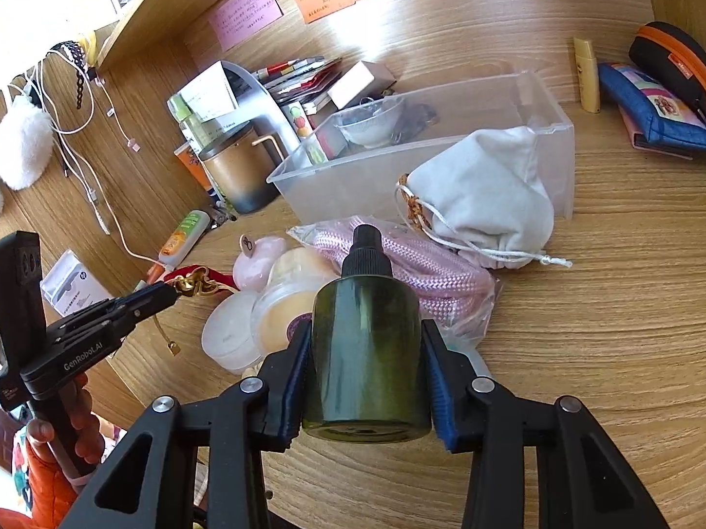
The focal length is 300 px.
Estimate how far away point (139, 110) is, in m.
0.345
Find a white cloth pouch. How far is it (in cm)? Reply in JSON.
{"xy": [478, 198], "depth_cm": 15.2}
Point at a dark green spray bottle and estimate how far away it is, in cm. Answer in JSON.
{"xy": [367, 393], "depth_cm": 7.5}
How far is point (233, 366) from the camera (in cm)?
18.8
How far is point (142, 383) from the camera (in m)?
0.230
